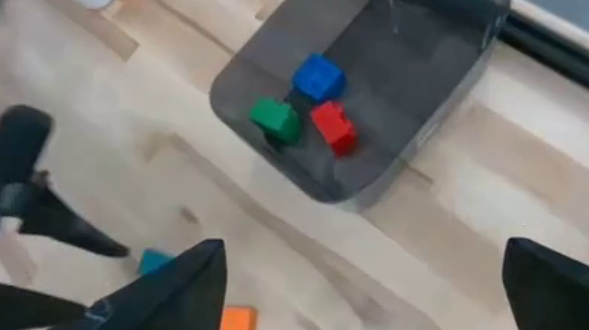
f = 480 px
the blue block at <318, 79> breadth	3.9 cm.
